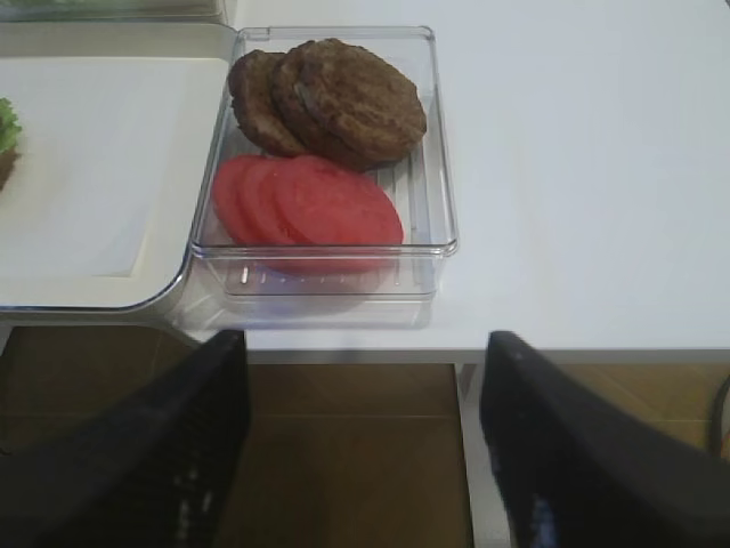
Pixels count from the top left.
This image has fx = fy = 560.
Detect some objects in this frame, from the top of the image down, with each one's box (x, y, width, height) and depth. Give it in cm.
metal tray: [0, 22, 236, 299], 39.7 cm
clear plastic container: [192, 27, 265, 301], 30.3 cm
brown burger patty: [297, 39, 130, 123], 34.8 cm
brown burger patty: [270, 41, 106, 130], 33.3 cm
brown burger patty: [228, 50, 79, 106], 33.9 cm
white paper sheet: [0, 58, 194, 221], 38.7 cm
green lettuce: [0, 98, 22, 56], 35.6 cm
brown burger patty: [0, 148, 18, 42], 36.0 cm
red tomato slice: [212, 155, 53, 89], 30.4 cm
red tomato slice: [270, 156, 134, 89], 30.9 cm
red tomato slice: [237, 159, 66, 86], 29.4 cm

